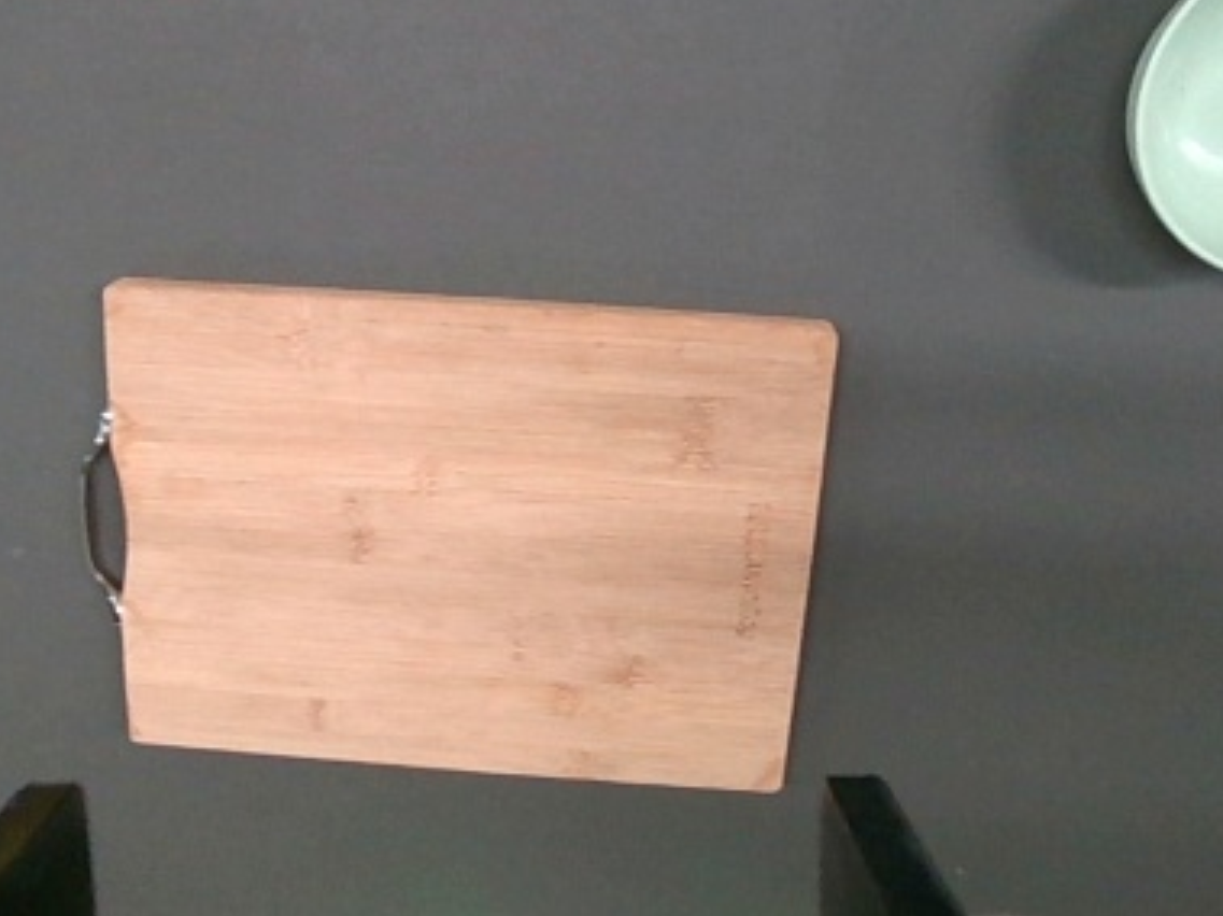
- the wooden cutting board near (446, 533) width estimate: 324 mm
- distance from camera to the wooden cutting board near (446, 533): 590 mm
